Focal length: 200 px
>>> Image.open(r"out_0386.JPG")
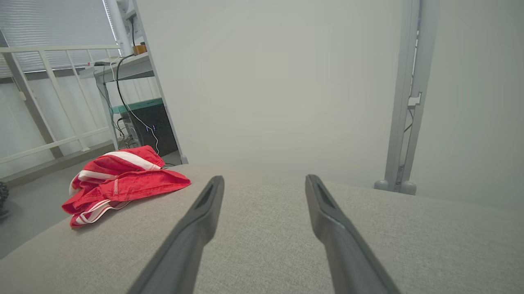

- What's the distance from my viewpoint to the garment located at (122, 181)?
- 0.418 m
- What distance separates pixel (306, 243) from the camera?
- 0.259 m
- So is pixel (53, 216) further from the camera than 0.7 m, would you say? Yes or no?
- yes
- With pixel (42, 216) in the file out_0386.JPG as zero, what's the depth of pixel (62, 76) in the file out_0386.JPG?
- 0.725 m
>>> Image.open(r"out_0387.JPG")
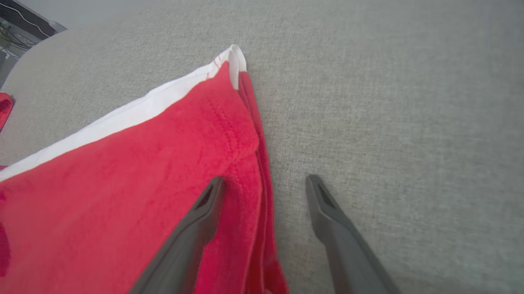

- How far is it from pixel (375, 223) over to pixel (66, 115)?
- 0.306 m
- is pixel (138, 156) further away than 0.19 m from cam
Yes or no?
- no
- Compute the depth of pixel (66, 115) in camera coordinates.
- 0.219 m
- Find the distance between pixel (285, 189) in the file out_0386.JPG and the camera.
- 0.408 m
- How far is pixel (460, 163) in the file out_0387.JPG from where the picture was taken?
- 0.102 m
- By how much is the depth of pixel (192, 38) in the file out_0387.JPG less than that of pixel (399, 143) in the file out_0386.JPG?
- 0.359 m
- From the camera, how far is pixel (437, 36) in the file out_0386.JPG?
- 0.435 m
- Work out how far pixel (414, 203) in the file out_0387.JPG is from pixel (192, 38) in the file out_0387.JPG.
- 0.223 m
